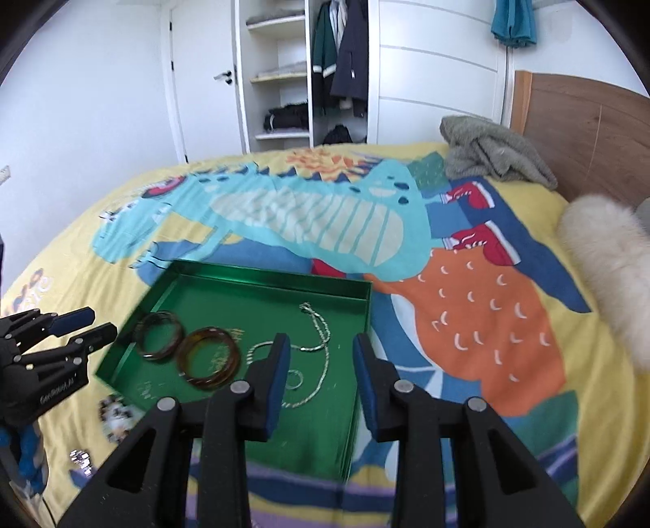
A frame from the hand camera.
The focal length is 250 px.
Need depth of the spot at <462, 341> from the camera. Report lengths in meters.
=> 0.233 m
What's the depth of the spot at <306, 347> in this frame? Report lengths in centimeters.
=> 26.5 cm
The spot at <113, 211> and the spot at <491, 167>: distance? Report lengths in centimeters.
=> 111.3 cm
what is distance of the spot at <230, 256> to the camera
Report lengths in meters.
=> 0.383 m
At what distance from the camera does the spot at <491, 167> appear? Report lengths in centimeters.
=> 43.3 cm
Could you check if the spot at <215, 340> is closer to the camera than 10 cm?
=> No
